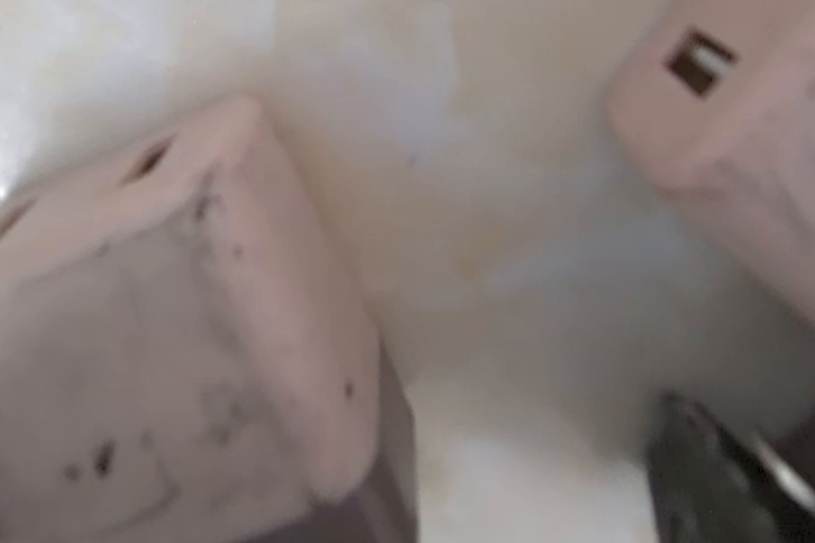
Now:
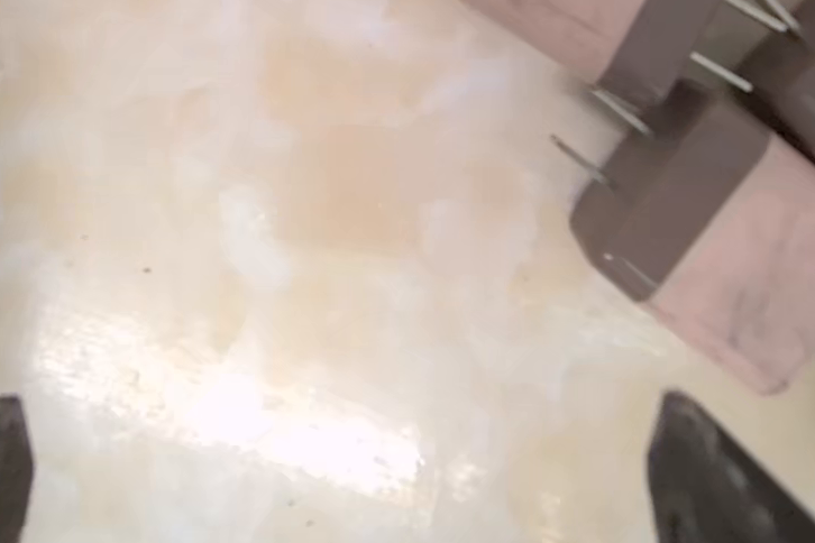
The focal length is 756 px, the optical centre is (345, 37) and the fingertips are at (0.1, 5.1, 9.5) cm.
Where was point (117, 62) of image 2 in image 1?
out of view
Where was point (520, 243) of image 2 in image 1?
[620, 523]
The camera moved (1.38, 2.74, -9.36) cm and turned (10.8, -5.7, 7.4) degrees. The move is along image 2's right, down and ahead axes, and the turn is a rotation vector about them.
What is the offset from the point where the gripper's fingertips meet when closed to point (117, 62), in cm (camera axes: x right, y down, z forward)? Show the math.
Match in image 1: out of view, so can't triangulate
Depth by eye ≈ 18.8 cm
Right of the camera = (x − centre x) × depth / focal length = (117 − 345) × 18.8 / 756 = -5.7 cm
Down from the camera = (y − centre y) × depth / focal length = (62 − 37) × 18.8 / 756 = 0.6 cm
From the fingertips = (right, down, depth) − fingertips = (-5.7, 0.6, 18.8) − (0.1, 5.1, 9.5) = (-5.8, -4.5, 9.3) cm
Between the fingers? no
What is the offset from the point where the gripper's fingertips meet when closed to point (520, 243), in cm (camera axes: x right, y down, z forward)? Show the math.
Match in image 1: (620, 523)
Lens distortion: small
Corrected for the turn = (620, 523) rotated by (-10.8, 5.7, -7.4) degrees = (847, 733)
Shift in y = 733 − 243 = 490 px
Pixels from centre = 733 − 37 = 696 px
Depth = (focal length × move down − pixels from centre × move ahead) / shift = (756 × 2.74 − 696 × (-9.36)) / 490 = (2071.44 − (-6514.56)) / 490 = 8586 / 490 = 17.5 cm
Right of the camera ≈ 4.1 cm
Down from the camera ≈ 4.4 cm
From the fingertips = (right, down, depth) − fingertips = (4.1, 4.4, 17.5) − (0.1, 5.1, 9.5) = (4.0, -0.7, 8.0) cm
Between the fingers? no
